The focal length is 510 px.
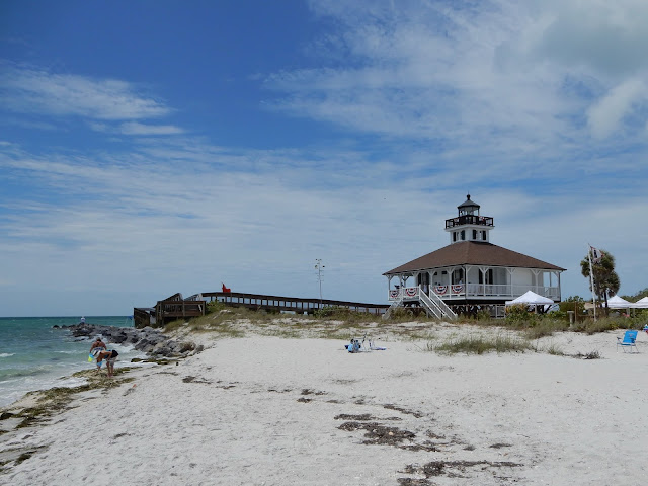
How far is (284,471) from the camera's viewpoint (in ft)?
21.7

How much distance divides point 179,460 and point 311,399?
4319mm

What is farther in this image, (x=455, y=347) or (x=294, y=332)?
(x=294, y=332)

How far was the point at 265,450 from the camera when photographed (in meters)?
7.57

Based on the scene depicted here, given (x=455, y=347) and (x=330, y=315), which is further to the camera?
(x=330, y=315)

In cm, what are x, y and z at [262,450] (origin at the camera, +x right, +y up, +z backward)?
(-91, -307, -757)

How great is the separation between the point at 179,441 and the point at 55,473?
1.80 m

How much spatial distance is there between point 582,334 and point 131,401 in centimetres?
1757

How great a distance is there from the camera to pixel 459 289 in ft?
119

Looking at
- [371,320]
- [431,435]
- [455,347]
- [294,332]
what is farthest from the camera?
[371,320]

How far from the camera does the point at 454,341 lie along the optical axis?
19516 millimetres

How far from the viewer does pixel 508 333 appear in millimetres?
21859

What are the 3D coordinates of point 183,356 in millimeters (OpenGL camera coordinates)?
(-6333, -5144, -23094)

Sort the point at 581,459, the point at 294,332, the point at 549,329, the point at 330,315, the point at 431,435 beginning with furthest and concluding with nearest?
the point at 330,315, the point at 294,332, the point at 549,329, the point at 431,435, the point at 581,459

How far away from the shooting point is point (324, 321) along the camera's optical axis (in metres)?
33.3

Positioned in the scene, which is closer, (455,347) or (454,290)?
(455,347)

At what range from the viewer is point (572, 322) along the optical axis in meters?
24.5

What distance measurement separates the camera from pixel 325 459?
700 cm

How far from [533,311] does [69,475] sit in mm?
28375

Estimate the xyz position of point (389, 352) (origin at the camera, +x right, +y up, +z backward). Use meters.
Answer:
(2.23, -3.75, -17.44)

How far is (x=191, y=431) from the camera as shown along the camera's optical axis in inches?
350

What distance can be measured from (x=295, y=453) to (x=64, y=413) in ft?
22.8

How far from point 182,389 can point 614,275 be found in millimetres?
41905
